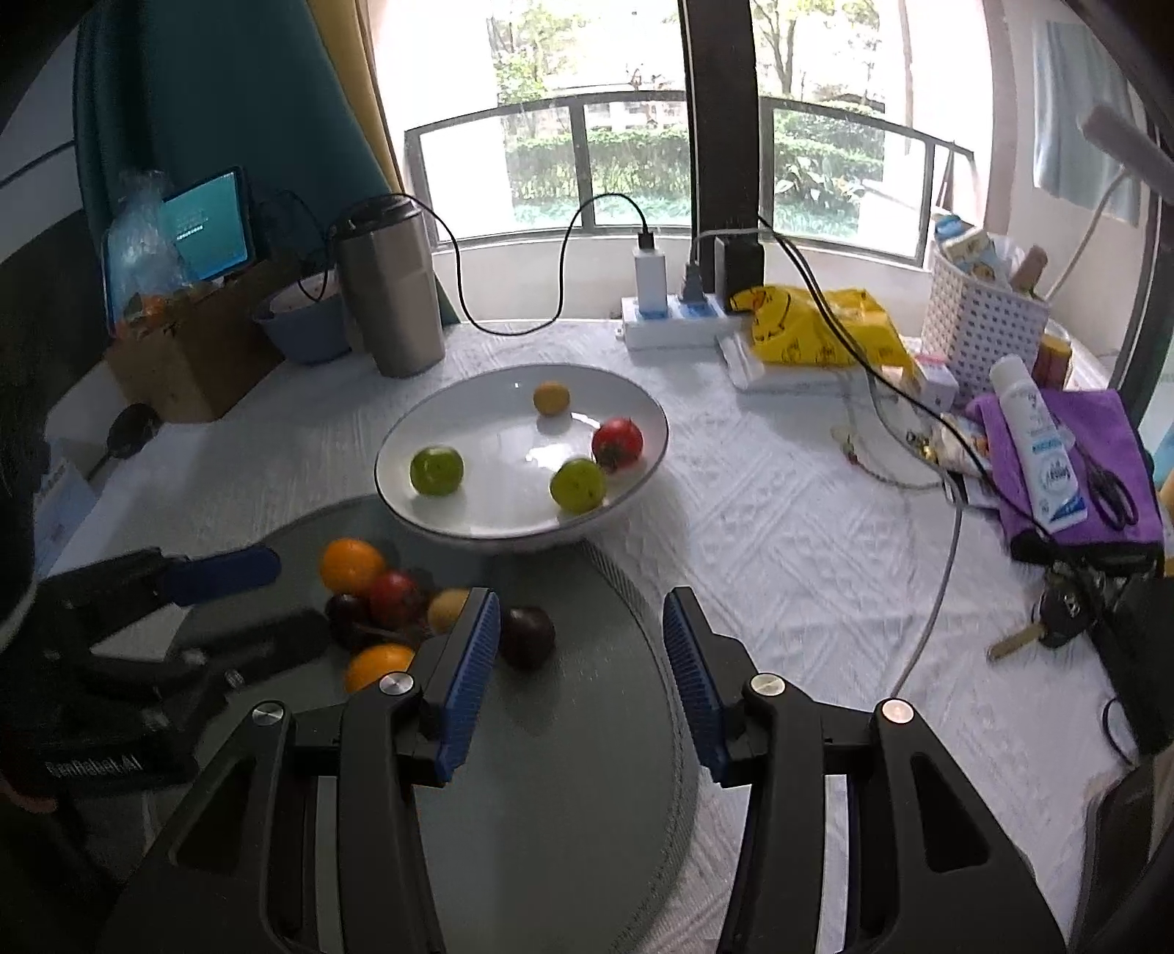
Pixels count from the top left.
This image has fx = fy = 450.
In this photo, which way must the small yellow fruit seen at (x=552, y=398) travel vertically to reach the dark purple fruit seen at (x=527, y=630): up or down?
Down
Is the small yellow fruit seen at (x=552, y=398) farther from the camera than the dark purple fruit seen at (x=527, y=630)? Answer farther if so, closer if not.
Farther
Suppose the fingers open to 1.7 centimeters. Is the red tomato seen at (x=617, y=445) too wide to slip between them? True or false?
True
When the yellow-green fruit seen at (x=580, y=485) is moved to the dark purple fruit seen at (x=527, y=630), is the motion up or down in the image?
Down
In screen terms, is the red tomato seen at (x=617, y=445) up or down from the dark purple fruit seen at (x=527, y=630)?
Up
